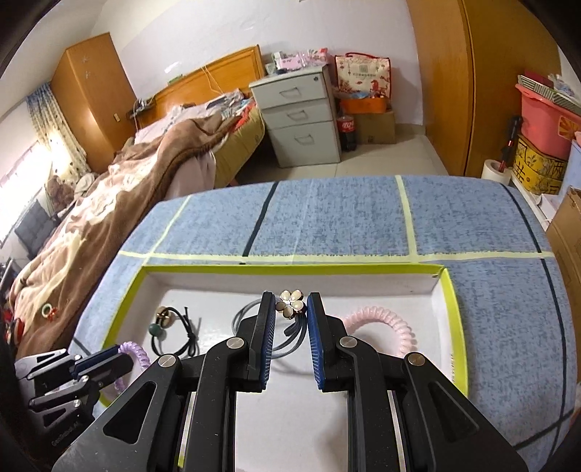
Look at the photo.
How far does point x=102, y=178 sit from point x=147, y=301?
A) 70.6 inches
B) 33.2 inches
Answer:
A
depth of point x=147, y=301
A) 32.1 inches
B) 8.0 inches
C) 4.0 inches
D) 16.0 inches
Answer:
B
Give me the range from the camera to point x=102, y=178.
A) 23.0 inches
B) 49.6 inches
Answer:
B
the depth at point x=283, y=194?
A) 1.0 inches
B) 4.8 inches
C) 2.2 inches
D) 10.4 inches
Answer:
D
distance camera point x=411, y=128
A) 50.4 inches
B) 23.3 inches
Answer:
A
